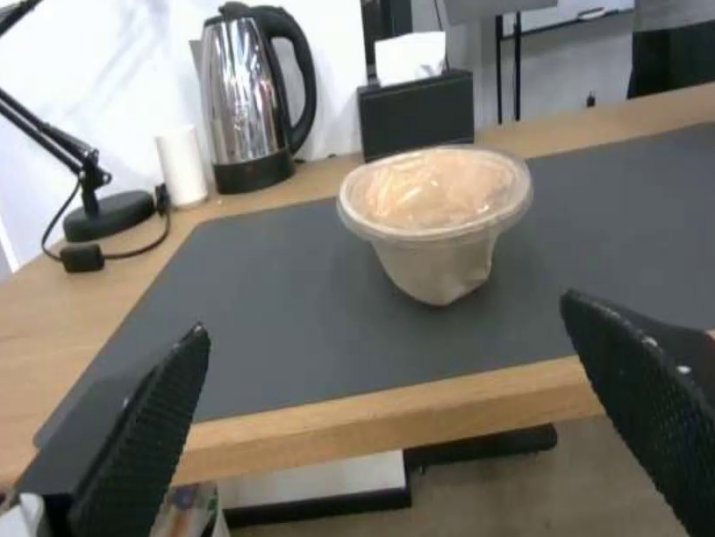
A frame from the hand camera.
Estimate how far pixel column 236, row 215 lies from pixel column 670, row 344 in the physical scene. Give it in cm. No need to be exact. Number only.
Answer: 61
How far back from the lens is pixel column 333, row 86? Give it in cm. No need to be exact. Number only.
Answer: 84
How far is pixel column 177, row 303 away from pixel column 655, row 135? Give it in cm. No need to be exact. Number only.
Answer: 67
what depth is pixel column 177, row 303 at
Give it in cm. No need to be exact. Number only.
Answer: 42
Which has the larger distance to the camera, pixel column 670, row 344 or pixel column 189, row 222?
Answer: pixel column 189, row 222
